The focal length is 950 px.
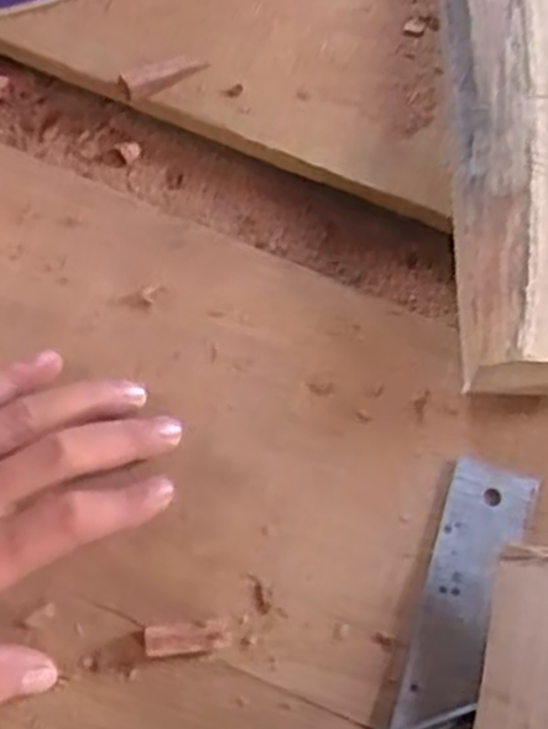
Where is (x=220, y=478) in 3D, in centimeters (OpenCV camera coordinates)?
(-2.3, 4.8, 40.7)

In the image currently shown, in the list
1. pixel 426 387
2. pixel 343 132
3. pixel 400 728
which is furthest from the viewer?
pixel 343 132

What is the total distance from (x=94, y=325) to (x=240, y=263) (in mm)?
74

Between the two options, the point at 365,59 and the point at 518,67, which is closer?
the point at 518,67

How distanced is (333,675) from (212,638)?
1.98 inches

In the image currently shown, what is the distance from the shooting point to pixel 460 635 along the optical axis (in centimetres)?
37.8

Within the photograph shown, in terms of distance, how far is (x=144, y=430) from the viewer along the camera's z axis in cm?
39.7

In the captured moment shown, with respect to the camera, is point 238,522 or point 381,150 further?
point 381,150

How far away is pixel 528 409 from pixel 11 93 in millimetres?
301

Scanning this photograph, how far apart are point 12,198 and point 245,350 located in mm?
134

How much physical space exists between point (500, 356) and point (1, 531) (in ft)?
0.68

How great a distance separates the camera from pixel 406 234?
1.509 feet

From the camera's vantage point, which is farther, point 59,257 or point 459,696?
point 59,257

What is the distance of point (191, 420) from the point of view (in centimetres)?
41.5

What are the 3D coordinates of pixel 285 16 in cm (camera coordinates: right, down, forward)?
(0.6, -18.1, 48.7)

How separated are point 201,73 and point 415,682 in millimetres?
298

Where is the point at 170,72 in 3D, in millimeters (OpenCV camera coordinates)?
(-51, -144, 463)

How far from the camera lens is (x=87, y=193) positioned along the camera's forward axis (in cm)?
45.6

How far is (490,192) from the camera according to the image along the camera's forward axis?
42.1cm

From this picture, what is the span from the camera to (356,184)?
1.508ft

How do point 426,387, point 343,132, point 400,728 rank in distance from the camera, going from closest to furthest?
point 400,728 < point 426,387 < point 343,132

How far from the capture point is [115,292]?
1.425 feet

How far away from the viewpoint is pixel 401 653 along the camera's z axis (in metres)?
0.38
